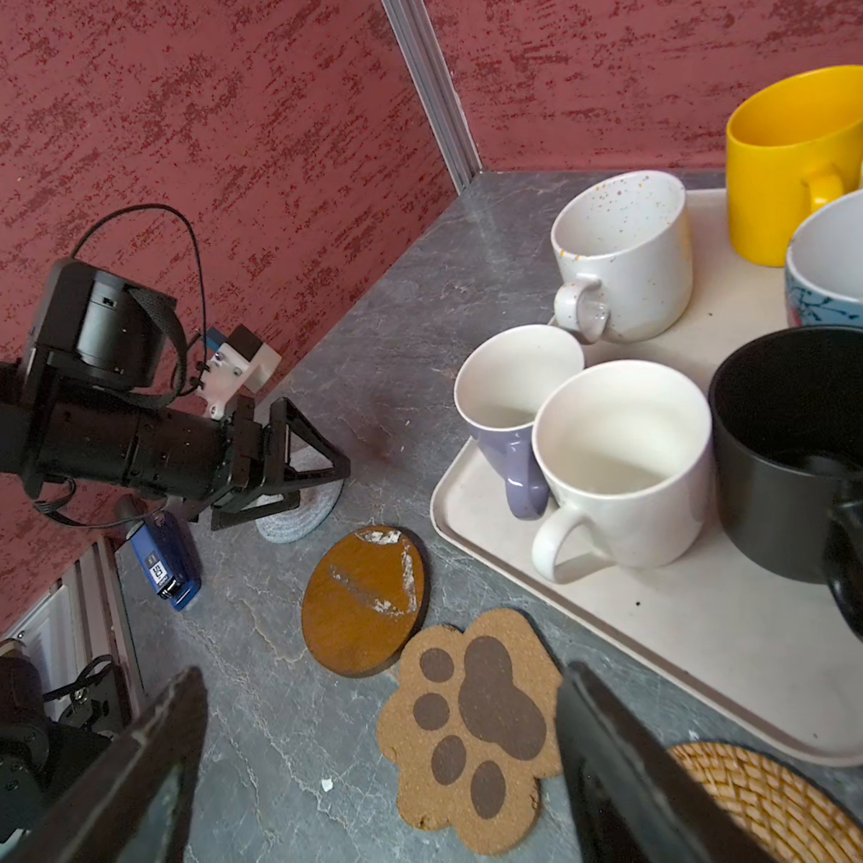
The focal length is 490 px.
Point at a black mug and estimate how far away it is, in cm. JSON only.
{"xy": [836, 405], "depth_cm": 25.0}
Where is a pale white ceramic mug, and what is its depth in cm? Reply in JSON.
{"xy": [621, 433], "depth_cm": 29.8}
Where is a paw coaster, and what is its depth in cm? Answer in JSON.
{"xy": [467, 720], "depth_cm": 29.3}
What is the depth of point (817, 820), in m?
0.204
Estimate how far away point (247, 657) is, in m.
0.410
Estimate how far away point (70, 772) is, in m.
0.326
